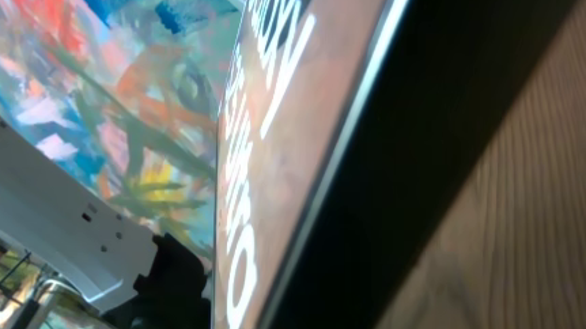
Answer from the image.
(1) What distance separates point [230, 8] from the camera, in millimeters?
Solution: Around 815 millimeters.
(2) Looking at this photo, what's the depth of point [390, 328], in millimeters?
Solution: Around 353 millimeters.
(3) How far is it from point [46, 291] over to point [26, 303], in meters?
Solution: Around 0.073 meters.
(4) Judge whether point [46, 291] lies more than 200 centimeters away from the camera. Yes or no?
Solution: No.
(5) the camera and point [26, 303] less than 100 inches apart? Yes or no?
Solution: Yes.
